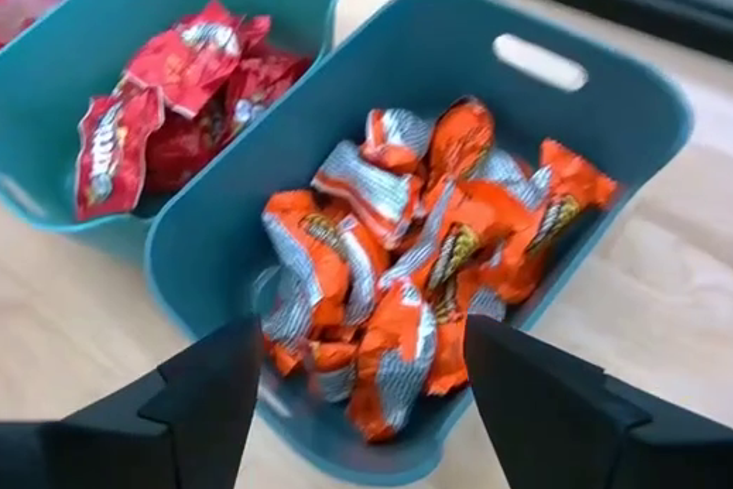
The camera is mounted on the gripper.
Question: I need to know whether the orange packet at column 397, row 346 is less than 6 inches from the hand's fingertips.
Answer: Yes.

